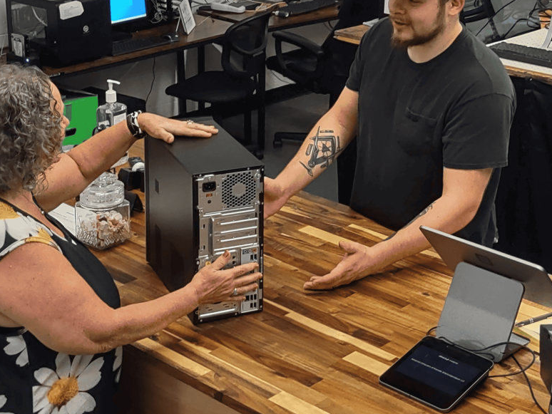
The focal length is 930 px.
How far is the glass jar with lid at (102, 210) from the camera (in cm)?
232.2
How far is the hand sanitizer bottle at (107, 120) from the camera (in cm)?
261.9
